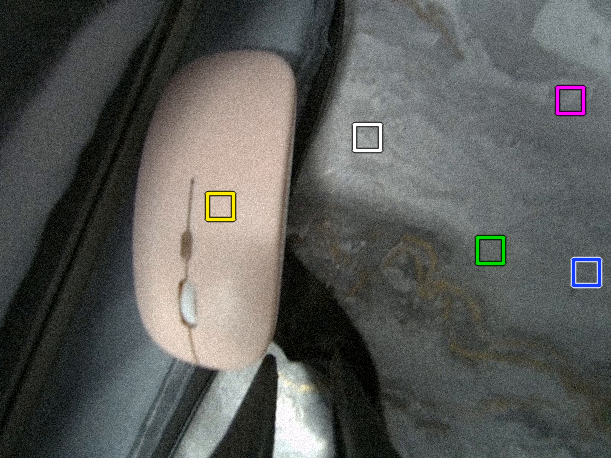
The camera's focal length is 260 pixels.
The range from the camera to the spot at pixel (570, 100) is 9.2 centimetres.
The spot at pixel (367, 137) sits 11.0 centimetres from the camera.
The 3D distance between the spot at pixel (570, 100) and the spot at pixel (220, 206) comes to 12.9 centimetres.
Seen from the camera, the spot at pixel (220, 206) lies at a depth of 7.6 centimetres.
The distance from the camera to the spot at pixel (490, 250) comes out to 9.3 centimetres.
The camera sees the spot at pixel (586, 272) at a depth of 8.5 centimetres.
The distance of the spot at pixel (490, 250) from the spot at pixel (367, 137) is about 6.3 centimetres.
